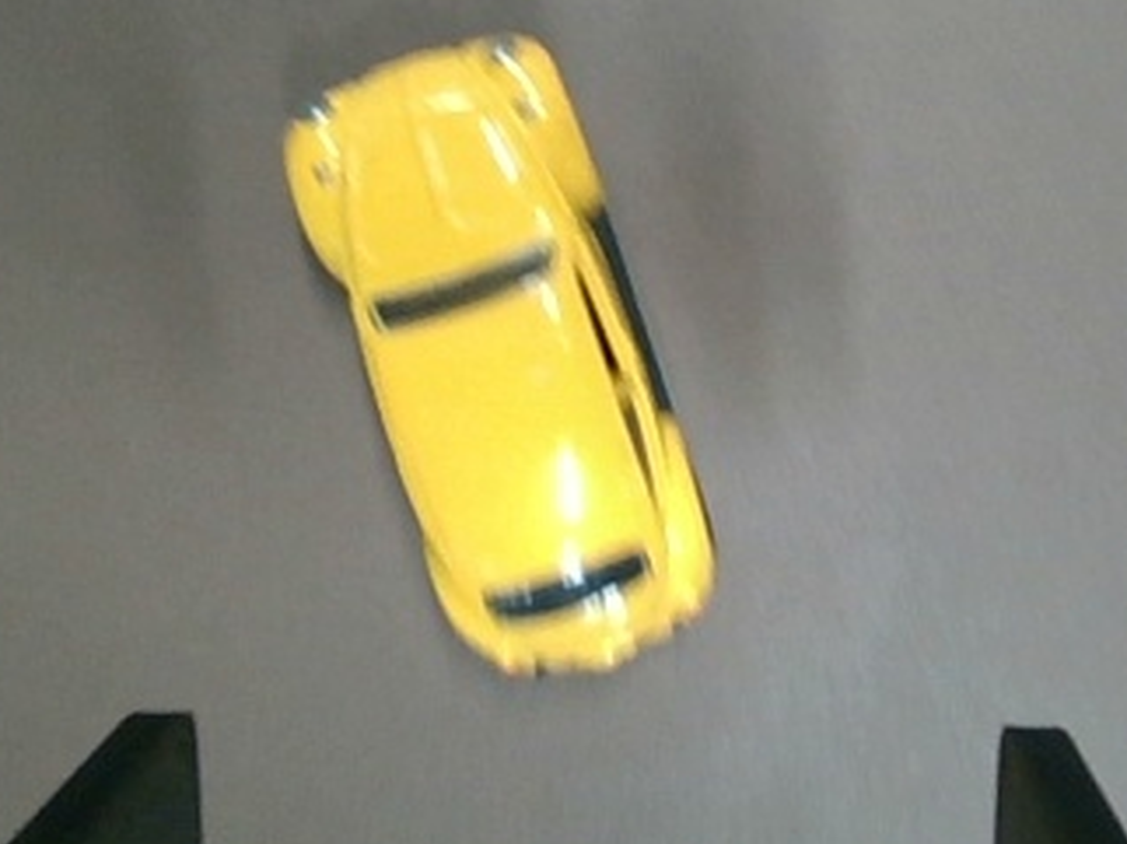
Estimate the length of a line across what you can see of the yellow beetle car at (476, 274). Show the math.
Physical span ~ 10.3 cm
Endpoints: (398, 59), (618, 661)
Span in pixels = sqrt((618 - 398)**2 + (661 - 59)**2) = 641 px
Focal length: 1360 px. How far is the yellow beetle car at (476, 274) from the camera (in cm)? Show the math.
Distance = focal length * physical span / span in pixels = 1360 * 10.3 / 641 = 21.9 cm
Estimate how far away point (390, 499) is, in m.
0.24
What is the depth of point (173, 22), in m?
0.23
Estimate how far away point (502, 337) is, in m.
0.20
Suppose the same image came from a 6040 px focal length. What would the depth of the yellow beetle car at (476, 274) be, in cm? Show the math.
Distance = focal length * physical span / span in pixels = 6040 * 10.3 / 641 = 97.1 cm
